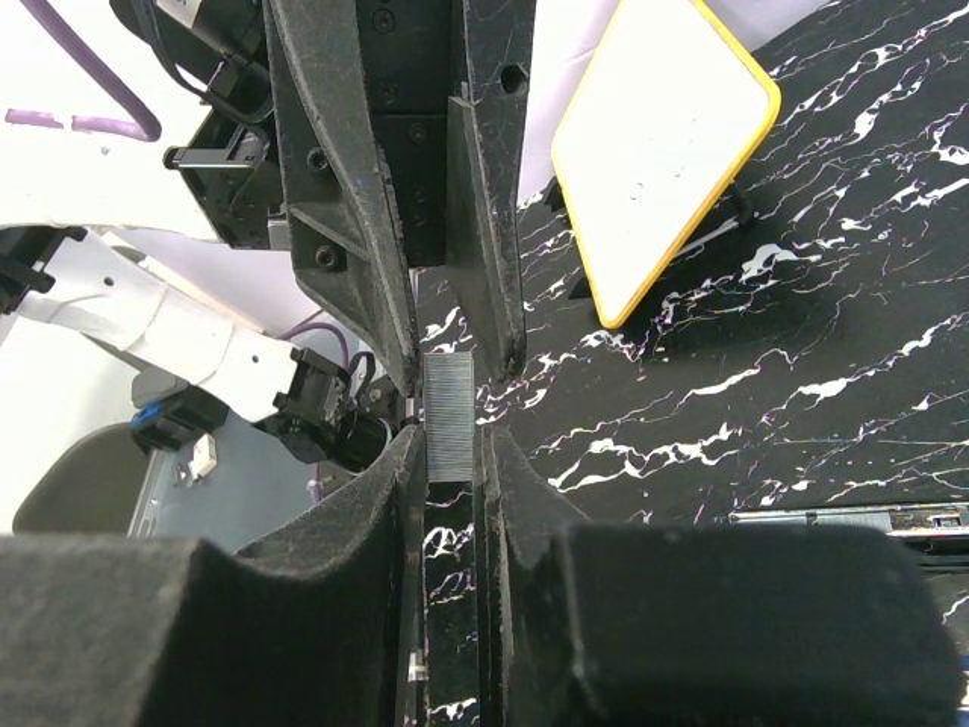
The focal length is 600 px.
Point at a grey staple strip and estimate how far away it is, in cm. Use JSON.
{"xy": [448, 371], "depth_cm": 14.7}
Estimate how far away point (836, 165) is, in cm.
47.0
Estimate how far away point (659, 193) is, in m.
0.451
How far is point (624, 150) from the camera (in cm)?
51.3
